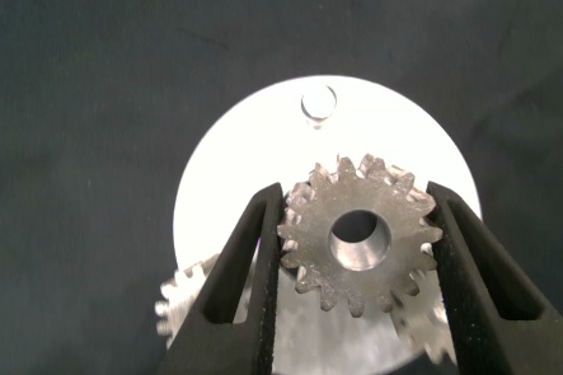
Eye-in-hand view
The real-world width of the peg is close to 13 mm.
